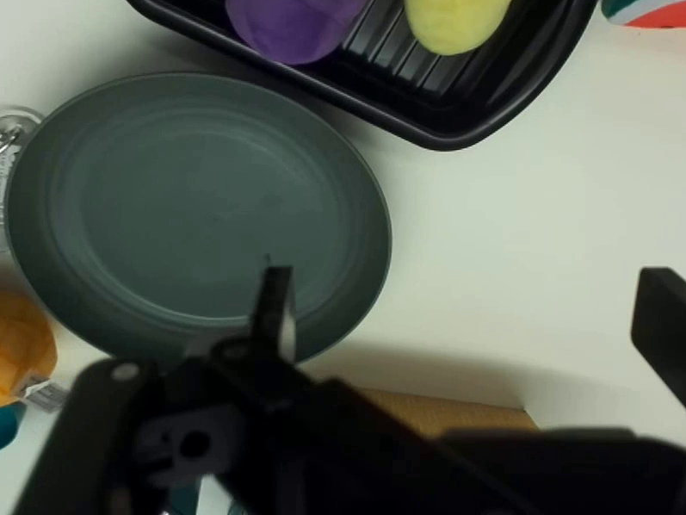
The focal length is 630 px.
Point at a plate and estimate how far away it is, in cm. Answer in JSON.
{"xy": [189, 184], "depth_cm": 43.4}
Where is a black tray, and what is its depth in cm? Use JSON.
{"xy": [435, 98], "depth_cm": 39.9}
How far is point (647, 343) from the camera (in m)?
0.152
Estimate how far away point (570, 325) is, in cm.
51.7
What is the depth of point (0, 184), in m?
0.408
